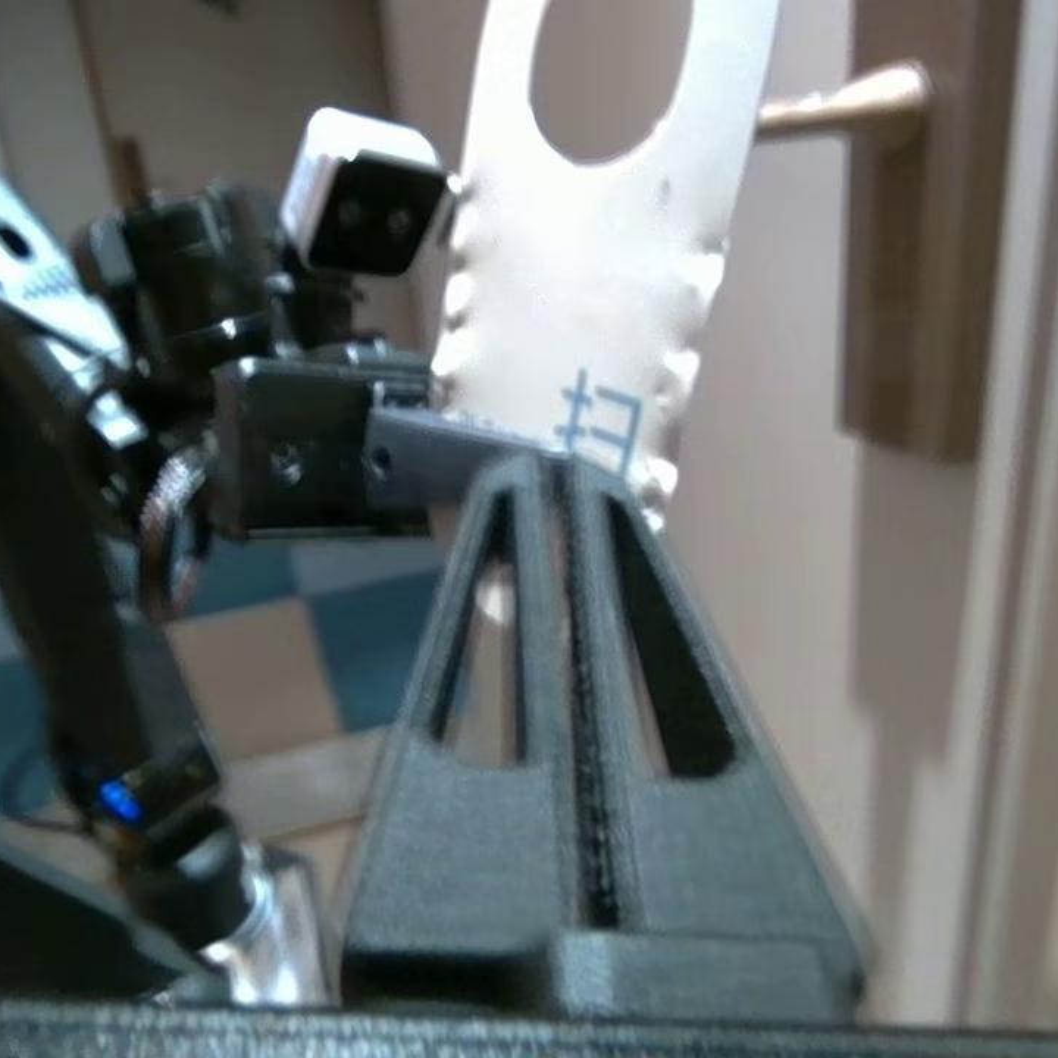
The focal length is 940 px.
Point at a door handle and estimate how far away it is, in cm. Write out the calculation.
Position in the image: (838, 103)
Edges: (774, 140), (931, 95)
Apparent span = sqrt((931 - 774)^2 + (140 - 95)^2) = 163 px
True span ≈ 6.3 cm
Distance from the camera = focal length * true span / apparent span = 940 * 6.3 / 163 = 36.3 cm
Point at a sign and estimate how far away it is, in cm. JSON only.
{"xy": [595, 294], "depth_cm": 20.8}
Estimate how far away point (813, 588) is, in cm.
57.0
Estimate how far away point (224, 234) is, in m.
0.34
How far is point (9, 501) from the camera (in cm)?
48.0
